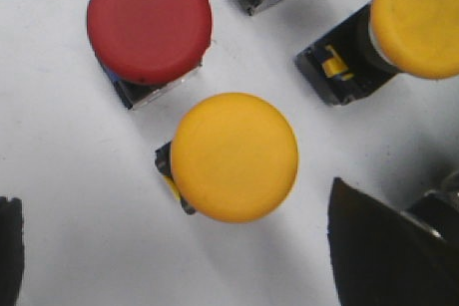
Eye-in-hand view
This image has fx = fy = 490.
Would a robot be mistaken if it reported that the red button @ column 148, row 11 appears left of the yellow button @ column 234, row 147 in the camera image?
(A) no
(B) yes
A
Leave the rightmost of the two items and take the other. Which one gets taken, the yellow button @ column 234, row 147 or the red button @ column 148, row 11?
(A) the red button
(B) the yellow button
A
